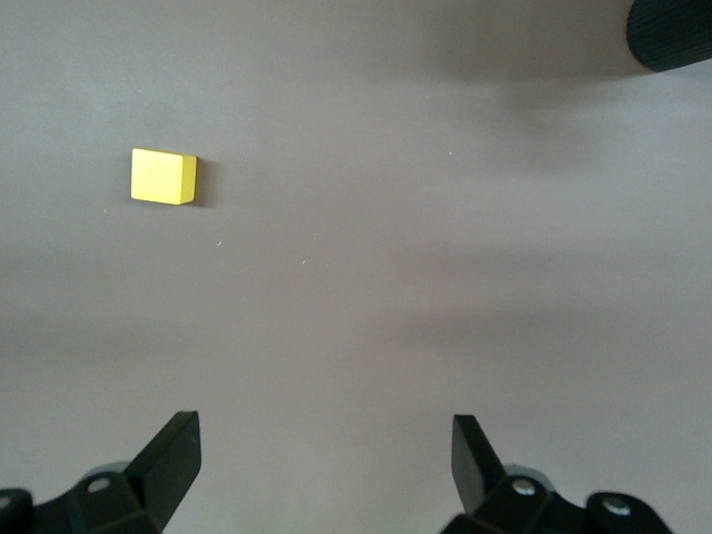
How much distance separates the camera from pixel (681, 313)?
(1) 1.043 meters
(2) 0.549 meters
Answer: 2
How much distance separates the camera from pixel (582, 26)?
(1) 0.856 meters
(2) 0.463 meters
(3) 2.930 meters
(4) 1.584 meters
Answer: 2
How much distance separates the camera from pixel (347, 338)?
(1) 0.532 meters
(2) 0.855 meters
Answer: 1
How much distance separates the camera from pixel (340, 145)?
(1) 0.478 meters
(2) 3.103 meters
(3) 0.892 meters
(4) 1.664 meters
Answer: 1
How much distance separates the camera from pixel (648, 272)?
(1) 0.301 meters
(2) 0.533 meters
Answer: 2
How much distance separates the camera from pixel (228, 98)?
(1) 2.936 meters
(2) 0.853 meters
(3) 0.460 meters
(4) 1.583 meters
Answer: 3
